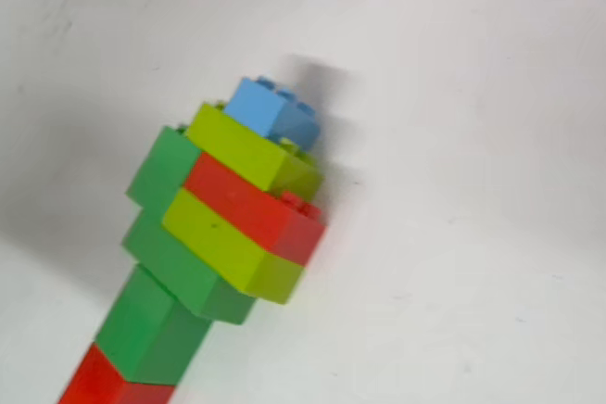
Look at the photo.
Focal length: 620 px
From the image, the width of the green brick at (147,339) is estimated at 4.4 centimeters.
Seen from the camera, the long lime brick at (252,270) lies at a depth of 26.7 centimeters.
